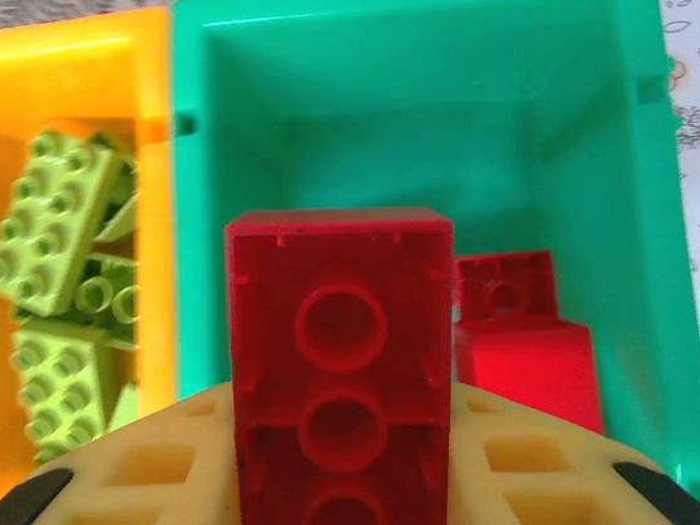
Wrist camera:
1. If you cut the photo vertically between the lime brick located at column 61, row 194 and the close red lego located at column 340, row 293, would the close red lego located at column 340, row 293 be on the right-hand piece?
Yes.
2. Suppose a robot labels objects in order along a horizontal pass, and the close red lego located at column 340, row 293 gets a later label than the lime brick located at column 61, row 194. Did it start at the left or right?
Left.
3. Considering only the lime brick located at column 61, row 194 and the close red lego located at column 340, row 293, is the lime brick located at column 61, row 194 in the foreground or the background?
The background.
